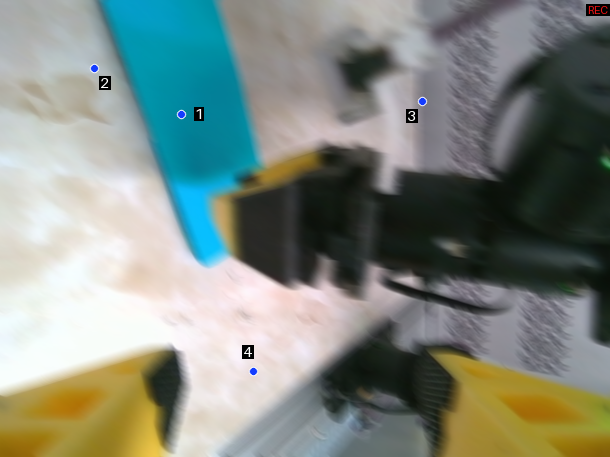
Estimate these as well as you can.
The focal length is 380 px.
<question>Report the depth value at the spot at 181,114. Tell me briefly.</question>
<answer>10.5 inches, roughly.</answer>
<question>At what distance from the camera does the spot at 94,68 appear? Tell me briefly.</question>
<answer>About 8.7 inches from the camera.</answer>
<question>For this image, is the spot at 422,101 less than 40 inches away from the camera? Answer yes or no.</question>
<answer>yes</answer>
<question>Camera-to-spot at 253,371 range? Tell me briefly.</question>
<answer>Around 13.8 inches.</answer>
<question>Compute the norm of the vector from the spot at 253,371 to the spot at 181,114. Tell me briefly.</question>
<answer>approx 9.2 inches</answer>
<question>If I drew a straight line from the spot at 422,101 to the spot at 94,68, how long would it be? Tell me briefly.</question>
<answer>Estimated: 25.9 inches.</answer>
